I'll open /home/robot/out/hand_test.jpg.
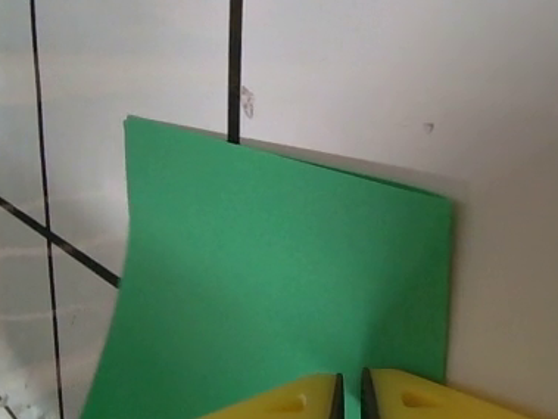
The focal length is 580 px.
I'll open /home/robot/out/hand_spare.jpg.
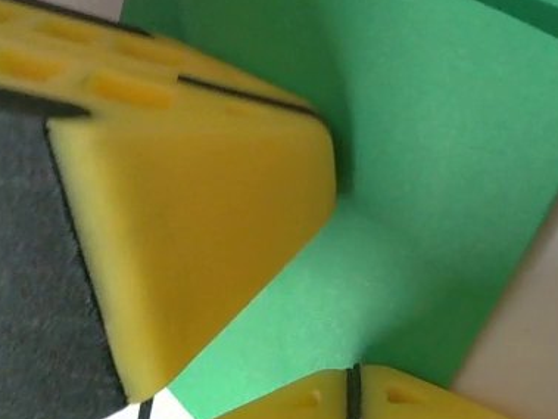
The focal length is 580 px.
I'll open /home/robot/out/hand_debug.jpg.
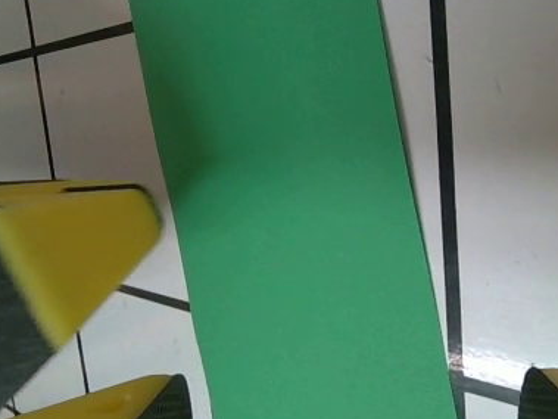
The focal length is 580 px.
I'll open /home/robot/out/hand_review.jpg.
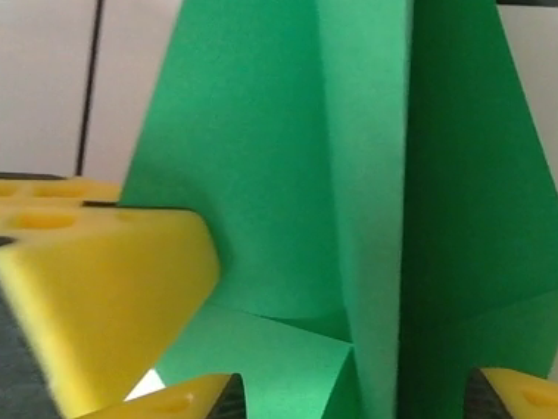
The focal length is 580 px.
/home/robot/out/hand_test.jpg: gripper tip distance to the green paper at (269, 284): 1.1 in
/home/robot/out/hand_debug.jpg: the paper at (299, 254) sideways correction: 0.6 in to the left
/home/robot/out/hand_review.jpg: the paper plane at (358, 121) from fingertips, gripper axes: 0.0 in to the right, 1.5 in up and 1.0 in forward
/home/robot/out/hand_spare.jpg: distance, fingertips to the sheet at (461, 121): 1.9 in
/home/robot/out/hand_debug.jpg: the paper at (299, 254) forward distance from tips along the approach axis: 2.9 in
